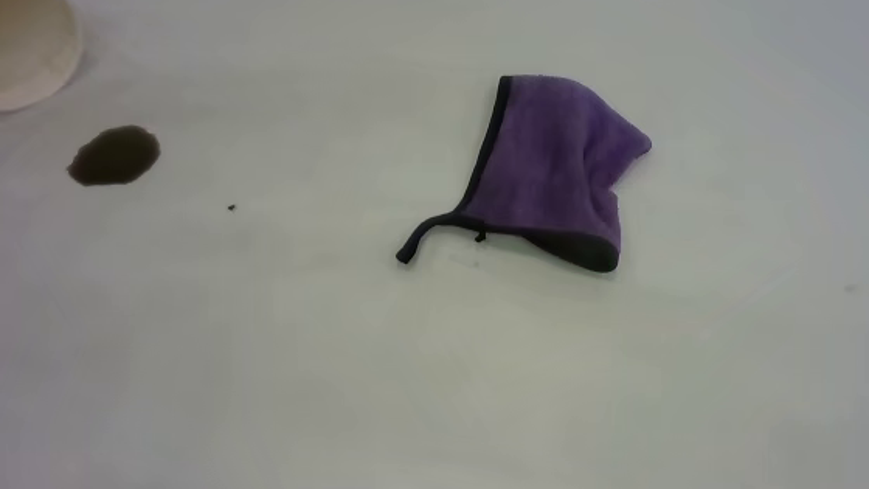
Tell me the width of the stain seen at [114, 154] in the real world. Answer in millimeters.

52

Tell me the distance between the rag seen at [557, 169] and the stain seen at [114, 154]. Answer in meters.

0.271

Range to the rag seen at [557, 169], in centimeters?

57.0

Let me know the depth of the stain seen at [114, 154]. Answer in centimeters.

58.2

